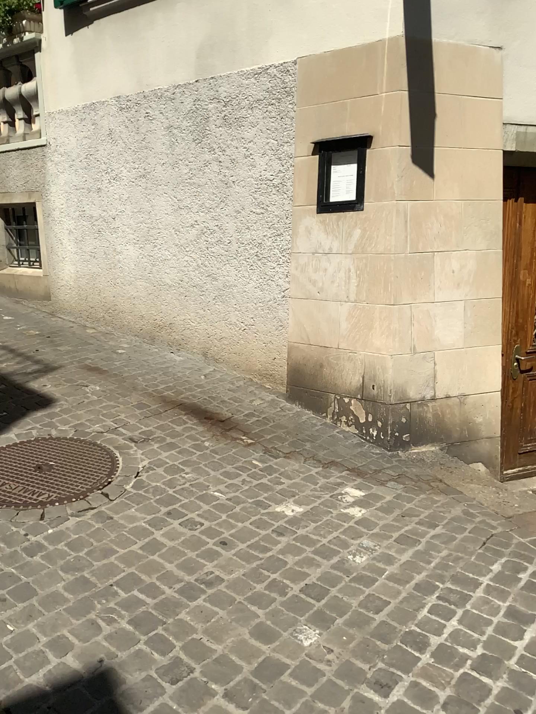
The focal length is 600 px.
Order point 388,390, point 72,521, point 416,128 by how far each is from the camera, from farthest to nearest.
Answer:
point 388,390 > point 416,128 > point 72,521

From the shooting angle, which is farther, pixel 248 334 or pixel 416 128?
pixel 248 334

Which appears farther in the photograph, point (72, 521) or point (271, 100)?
point (271, 100)

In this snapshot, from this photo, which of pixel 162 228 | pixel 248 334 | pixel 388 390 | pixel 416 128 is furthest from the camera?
pixel 162 228

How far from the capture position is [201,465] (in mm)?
3152

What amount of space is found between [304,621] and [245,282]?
275 cm

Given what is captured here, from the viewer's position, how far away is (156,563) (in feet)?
7.54

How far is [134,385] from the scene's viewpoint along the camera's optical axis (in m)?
4.19

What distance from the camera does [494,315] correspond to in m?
3.83

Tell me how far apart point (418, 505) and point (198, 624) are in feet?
4.42

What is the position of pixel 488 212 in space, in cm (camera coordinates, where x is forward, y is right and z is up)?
(370, 136, 89)

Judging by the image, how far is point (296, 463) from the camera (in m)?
3.31

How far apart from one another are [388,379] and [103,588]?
213cm

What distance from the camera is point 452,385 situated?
376cm

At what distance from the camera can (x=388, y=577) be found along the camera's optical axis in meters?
2.28

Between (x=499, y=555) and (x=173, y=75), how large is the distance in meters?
3.90

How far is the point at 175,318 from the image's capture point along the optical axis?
4.82 meters

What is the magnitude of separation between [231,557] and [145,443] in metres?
1.17

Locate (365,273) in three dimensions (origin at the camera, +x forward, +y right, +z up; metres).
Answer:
(3.65, 0.59, 0.50)

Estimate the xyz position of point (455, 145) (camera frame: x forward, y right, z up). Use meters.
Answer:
(3.57, 1.11, 1.26)

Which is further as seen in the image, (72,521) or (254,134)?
(254,134)

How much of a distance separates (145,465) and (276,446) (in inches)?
31.4

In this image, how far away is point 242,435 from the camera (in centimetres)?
358
